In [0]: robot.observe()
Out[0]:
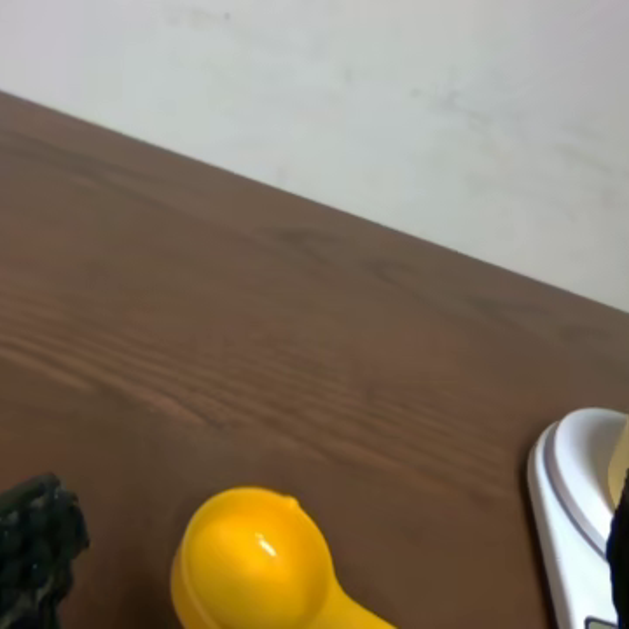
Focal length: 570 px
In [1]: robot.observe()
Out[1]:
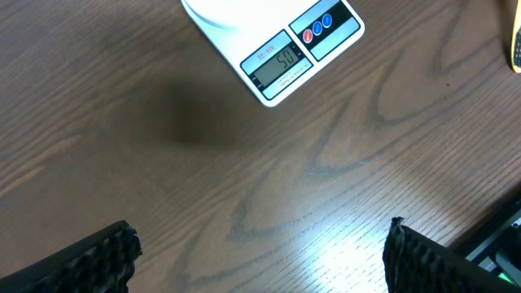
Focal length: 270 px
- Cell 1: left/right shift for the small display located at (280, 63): 2.1 cm right
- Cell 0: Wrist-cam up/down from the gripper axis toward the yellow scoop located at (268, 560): down
